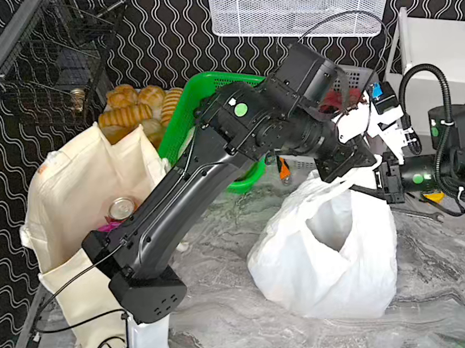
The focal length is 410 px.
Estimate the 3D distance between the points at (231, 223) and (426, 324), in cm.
47.3
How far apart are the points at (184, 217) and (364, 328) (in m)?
0.55
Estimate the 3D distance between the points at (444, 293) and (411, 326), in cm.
10.8
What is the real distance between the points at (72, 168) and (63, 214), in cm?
10.0
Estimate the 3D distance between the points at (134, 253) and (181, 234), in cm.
5.5
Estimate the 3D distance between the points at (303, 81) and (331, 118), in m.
0.13
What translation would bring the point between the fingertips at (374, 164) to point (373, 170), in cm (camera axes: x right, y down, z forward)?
0.2, 1.0, 1.8
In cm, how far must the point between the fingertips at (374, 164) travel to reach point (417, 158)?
7.3
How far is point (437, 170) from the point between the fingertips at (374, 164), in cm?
9.1
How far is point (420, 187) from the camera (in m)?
0.63
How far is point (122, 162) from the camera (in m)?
0.79
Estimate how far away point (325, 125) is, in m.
0.54
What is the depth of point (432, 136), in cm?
61.1
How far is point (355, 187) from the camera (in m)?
0.68
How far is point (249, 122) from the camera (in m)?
0.43
